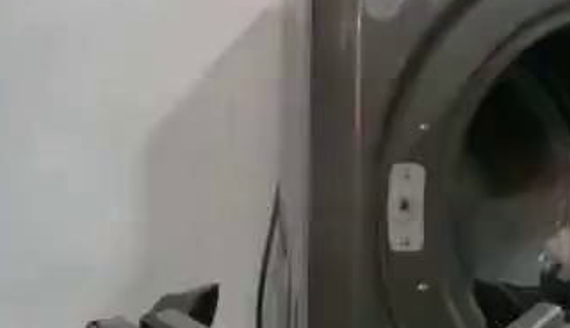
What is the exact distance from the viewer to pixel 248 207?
4.226 ft

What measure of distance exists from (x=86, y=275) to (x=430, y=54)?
98.0cm

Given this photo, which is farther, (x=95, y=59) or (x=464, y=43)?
(x=95, y=59)

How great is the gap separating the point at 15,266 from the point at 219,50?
2.068ft

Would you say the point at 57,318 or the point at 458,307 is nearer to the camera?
the point at 458,307

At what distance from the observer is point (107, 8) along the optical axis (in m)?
1.284

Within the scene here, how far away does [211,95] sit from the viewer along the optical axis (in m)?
1.290

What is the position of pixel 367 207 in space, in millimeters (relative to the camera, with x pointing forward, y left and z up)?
(555, -79, -41)

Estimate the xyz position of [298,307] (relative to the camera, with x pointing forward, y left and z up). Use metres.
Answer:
(0.647, -0.016, -0.157)

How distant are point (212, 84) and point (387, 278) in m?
0.826

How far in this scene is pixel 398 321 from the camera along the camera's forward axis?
0.554 metres

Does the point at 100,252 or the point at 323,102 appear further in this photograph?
the point at 100,252

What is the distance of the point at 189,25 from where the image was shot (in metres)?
1.289

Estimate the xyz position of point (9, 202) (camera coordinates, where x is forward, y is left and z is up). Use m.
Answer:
(1.282, 0.579, -0.081)

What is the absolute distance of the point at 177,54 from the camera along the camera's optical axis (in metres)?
1.288

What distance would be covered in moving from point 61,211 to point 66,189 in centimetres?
4.7

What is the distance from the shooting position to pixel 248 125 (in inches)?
50.83

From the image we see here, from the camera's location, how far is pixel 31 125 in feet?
4.204

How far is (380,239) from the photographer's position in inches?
21.93

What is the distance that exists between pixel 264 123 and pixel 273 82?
9.2cm

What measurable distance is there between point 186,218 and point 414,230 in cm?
79.9
